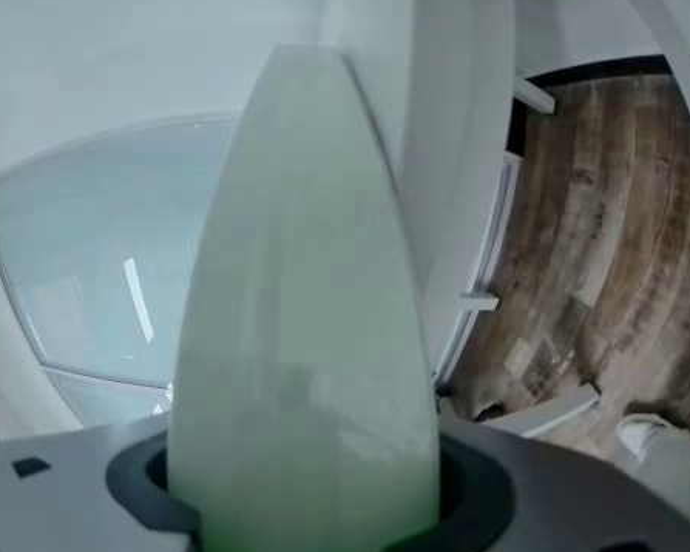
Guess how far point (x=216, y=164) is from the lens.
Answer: It's roughly 61.8 cm from the lens.
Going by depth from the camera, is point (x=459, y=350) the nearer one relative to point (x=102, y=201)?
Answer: No.
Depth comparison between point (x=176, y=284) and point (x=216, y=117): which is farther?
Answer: It would be point (x=176, y=284).
